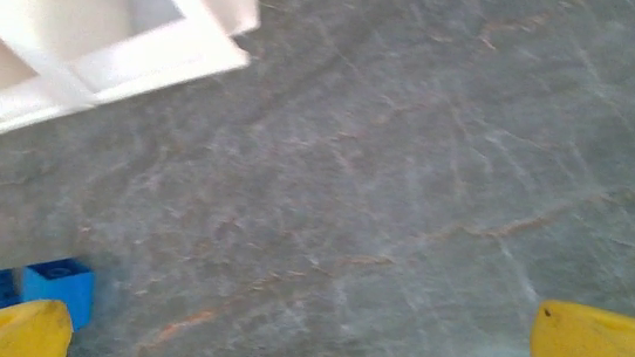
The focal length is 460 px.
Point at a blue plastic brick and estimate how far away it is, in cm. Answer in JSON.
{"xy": [62, 280], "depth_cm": 29.6}
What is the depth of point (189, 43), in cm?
20.0
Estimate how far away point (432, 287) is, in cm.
17.8
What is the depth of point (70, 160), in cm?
33.2
